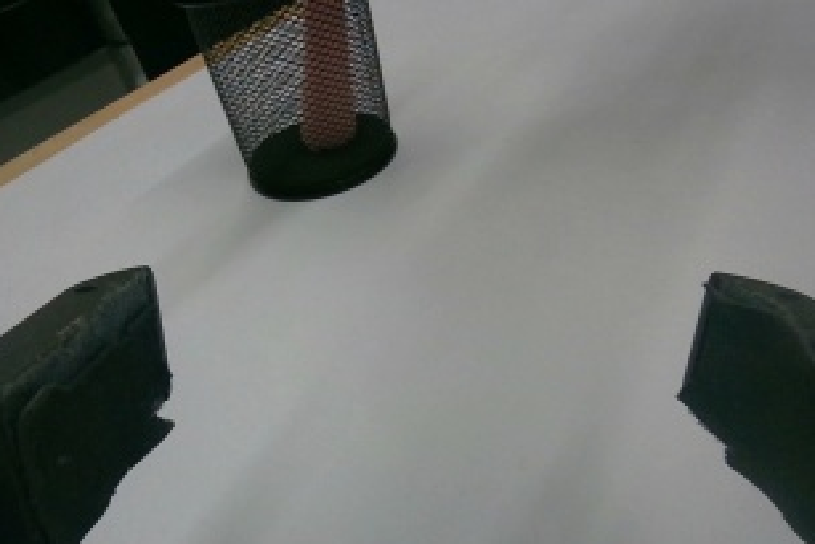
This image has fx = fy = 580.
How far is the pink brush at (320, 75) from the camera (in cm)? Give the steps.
Physical size ≈ 2.2 cm
Edges: (303, 75), (349, 75)
Size in the image = 349 - 303 = 46 px
Depth = focal length * physical size / size in the image = 580 * 2.2 / 46 = 27.7 cm
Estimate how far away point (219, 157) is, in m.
0.350
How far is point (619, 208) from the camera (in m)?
0.238
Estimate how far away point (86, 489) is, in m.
0.074
